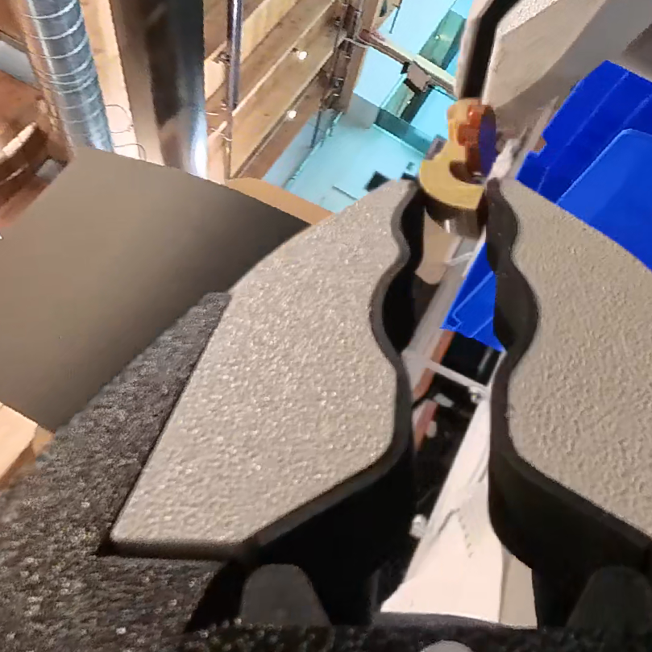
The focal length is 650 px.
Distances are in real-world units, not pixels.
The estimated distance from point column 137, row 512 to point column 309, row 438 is 1.8 cm.
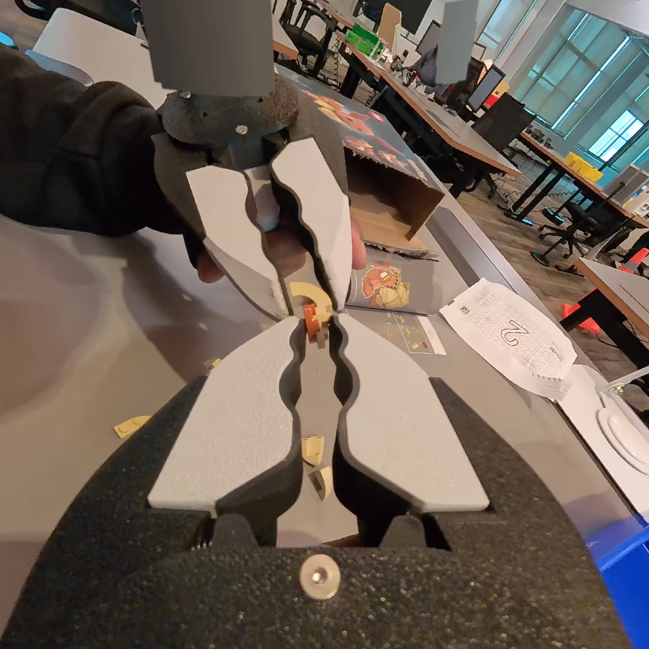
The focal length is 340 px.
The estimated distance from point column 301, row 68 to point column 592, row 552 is 493.9 cm.
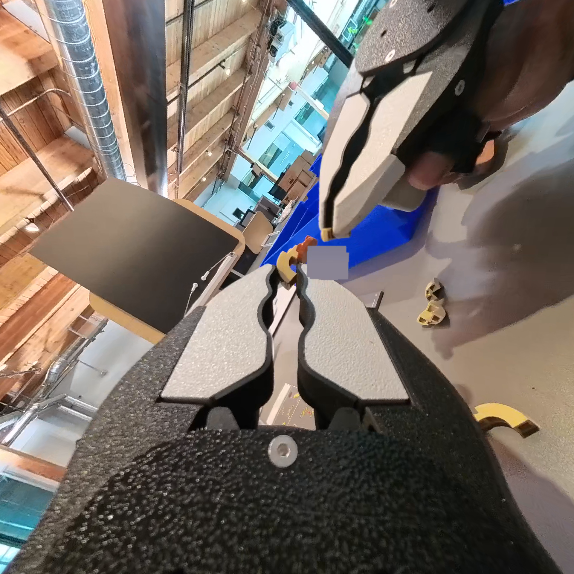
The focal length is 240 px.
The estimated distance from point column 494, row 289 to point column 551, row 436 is 9.3 cm.
